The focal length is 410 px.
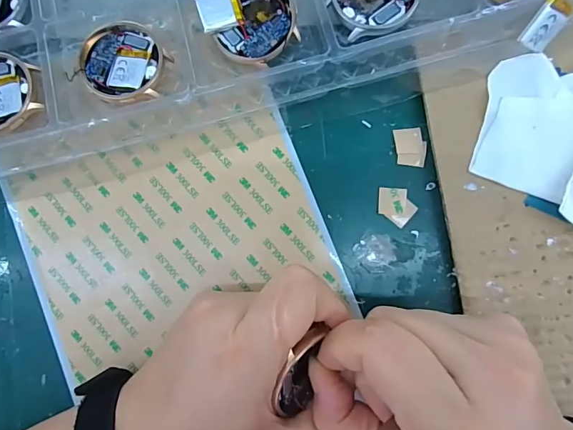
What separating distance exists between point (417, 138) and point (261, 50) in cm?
10.1

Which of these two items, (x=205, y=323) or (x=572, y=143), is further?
(x=572, y=143)

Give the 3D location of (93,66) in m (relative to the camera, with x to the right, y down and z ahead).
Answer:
(-0.103, -0.079, 0.209)

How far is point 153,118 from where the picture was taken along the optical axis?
0.232 meters

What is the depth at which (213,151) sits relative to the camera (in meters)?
0.240

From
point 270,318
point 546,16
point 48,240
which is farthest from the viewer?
point 48,240

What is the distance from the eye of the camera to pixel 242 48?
0.215m

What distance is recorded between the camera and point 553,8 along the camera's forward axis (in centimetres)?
20.4

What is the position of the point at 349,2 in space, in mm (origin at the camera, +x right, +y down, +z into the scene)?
(32, -112, 224)

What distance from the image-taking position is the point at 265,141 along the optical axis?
0.241 m

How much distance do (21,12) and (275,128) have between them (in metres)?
0.156

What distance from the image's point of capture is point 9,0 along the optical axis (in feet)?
0.702

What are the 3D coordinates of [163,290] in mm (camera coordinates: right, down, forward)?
(-71, 43, 231)

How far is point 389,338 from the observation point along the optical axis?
0.496ft

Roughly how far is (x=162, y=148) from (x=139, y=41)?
5.9cm

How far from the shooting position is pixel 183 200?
23.7 centimetres

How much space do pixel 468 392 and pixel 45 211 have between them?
227mm

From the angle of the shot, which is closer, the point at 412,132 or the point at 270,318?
the point at 270,318

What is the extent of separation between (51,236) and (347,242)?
171mm

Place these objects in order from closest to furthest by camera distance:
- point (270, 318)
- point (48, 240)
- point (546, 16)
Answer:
point (270, 318)
point (546, 16)
point (48, 240)

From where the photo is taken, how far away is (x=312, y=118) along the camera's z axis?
0.244 metres

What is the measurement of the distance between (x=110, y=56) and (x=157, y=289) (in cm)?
13.1

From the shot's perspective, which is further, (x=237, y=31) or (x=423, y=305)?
(x=423, y=305)
